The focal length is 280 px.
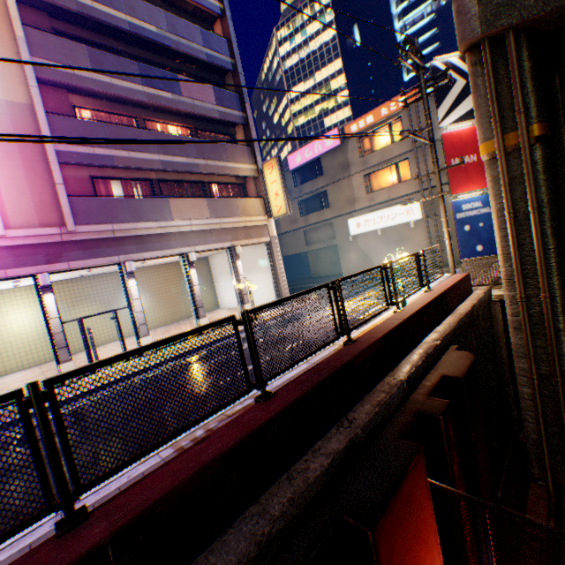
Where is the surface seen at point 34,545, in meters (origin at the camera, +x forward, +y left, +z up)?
(3.60, 3.16, -3.35)

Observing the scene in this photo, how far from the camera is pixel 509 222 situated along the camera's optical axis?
327 inches

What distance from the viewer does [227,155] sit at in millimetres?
16047

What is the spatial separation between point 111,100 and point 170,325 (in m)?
13.5

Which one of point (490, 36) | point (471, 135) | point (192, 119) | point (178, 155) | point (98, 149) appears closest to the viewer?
point (490, 36)

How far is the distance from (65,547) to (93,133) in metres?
13.8

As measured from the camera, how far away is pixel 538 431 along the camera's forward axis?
886 centimetres

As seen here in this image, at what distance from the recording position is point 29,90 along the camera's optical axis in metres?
10.4

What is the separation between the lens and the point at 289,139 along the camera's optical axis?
6.47 metres

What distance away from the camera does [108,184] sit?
13.2 meters

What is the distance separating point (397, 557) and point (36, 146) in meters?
15.0

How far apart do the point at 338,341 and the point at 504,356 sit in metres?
7.34

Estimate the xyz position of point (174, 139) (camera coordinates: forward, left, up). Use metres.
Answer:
(13.94, 5.34, 7.08)

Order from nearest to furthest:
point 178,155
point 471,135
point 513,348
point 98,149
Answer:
point 513,348 < point 98,149 < point 178,155 < point 471,135

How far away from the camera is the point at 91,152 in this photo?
11438 mm

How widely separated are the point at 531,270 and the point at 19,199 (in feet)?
55.7

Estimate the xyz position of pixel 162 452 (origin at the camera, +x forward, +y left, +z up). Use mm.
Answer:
(5016, 2124, -3017)

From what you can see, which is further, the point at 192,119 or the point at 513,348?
the point at 192,119

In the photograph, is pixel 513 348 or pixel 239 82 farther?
pixel 239 82

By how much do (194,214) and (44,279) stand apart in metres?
6.76

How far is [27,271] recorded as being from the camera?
9953 mm

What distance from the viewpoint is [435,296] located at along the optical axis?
314 inches

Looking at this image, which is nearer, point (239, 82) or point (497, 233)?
point (497, 233)
